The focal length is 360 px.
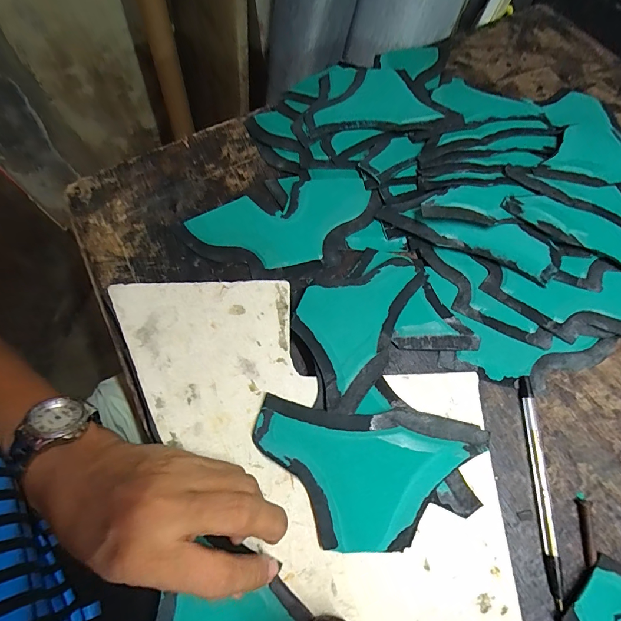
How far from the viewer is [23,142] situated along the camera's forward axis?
760 millimetres

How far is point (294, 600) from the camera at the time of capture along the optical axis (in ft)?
0.696

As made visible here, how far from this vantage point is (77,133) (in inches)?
32.05

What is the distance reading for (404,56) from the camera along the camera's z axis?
0.411 m

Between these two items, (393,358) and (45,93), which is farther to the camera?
(45,93)

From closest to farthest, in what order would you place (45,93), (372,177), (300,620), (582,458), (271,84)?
(300,620), (582,458), (372,177), (271,84), (45,93)

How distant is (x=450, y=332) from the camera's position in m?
0.292

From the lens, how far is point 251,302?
0.285 m

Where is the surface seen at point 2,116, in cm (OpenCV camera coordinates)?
(-59.4, -37.4, 70.3)

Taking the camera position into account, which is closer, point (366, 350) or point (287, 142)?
point (366, 350)

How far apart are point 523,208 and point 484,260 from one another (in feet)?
0.182

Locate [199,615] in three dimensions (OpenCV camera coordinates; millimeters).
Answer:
(-65, 178, 212)

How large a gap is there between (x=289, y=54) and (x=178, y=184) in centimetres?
26.2

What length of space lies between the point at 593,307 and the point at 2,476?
411 mm

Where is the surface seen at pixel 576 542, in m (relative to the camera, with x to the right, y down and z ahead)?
(0.177, 0.154, 0.242)

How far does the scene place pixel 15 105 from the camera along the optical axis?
2.292 ft

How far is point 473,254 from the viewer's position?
1.025 feet

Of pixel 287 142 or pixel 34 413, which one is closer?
pixel 34 413

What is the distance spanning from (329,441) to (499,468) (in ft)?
0.421

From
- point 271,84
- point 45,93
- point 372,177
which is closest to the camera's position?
point 372,177

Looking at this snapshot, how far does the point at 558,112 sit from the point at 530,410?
31.7 centimetres

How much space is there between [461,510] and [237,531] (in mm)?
142

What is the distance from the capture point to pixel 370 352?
0.265 m
